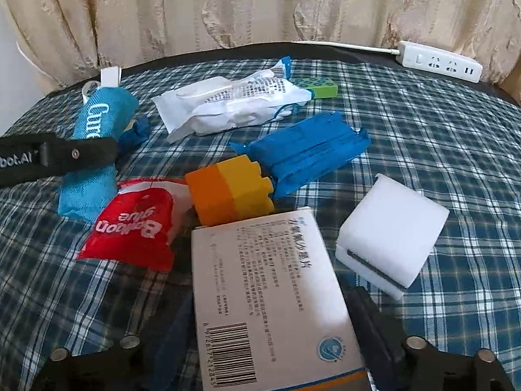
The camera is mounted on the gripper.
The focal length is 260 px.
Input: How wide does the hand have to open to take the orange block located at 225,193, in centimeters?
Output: 4.2
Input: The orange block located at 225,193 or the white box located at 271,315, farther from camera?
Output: orange block
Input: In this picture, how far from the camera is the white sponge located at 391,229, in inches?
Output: 4.6
